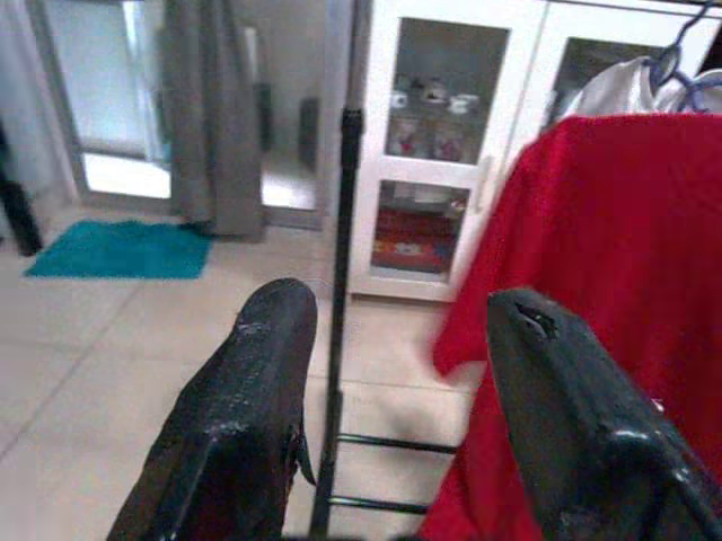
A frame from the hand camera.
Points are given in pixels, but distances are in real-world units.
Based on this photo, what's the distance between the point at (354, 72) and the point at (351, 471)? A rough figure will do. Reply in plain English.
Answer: Somewhere around 731 mm.
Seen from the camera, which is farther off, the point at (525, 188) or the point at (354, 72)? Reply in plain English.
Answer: That would be the point at (354, 72).
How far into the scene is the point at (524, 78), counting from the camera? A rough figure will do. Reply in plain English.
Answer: 972 mm or so.
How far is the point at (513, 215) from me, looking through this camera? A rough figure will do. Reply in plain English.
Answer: Estimated at 394 mm.
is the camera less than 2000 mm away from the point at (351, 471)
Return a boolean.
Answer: true
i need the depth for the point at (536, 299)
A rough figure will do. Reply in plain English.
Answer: That's 86 mm.
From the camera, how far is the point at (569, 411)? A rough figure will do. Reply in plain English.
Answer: 64 mm from the camera.
